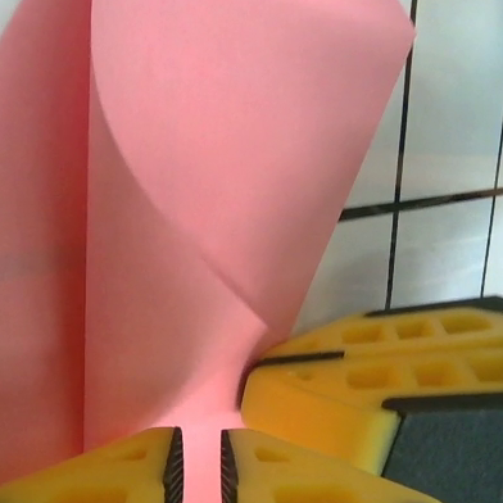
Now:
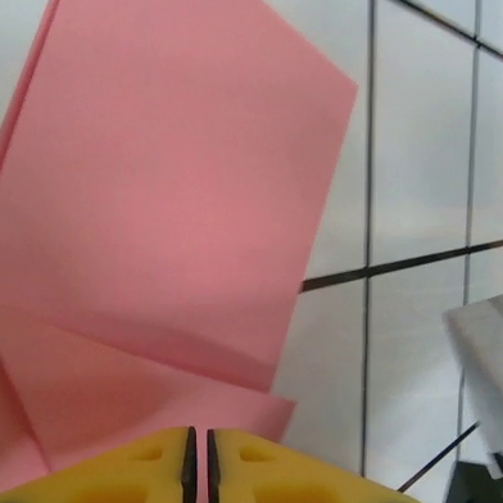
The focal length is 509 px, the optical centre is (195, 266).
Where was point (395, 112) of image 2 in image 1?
[435, 29]
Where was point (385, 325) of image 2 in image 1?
[408, 268]
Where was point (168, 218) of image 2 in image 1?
[185, 129]
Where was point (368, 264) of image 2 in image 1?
[396, 201]
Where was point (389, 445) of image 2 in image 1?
hidden
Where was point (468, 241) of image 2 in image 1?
[495, 183]
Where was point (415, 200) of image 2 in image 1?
[447, 133]
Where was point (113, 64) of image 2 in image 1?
out of view
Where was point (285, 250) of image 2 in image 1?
[311, 178]
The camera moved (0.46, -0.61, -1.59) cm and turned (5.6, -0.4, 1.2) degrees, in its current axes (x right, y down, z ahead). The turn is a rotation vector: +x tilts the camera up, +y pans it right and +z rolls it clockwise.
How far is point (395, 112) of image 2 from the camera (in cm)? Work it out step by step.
Same point in image 1: (435, 29)
Lens distortion: small
Corrected for the turn = (435, 29) rotated by (-5.6, 0.4, -1.2) degrees = (425, 82)
Shift in x = 425 - 395 = 30 px
Pixels from centre = 425 - 195 = 230 px
Depth = (focal length * move right - pixels from centre * move ahead) / shift = (509 * 0.46 - 230 * (-1.59)) / 30 = (234.14 - (-365.7)) / 30 = 599.84 / 30 = 20.0 cm
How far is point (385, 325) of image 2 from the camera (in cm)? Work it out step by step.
Same point in image 1: (408, 268)
Lens distortion: small
Corrected for the turn = (408, 268) rotated by (-5.6, 0.4, -1.2) degrees = (414, 313)
Shift in x = 414 - 385 = 29 px
Pixels from centre = 414 - 195 = 219 px
Depth = (focal length * move right - pixels from centre * move ahead) / shift = (509 * 0.46 - 219 * (-1.59)) / 29 = (234.14 - (-348.21)) / 29 = 582.35 / 29 = 20.1 cm
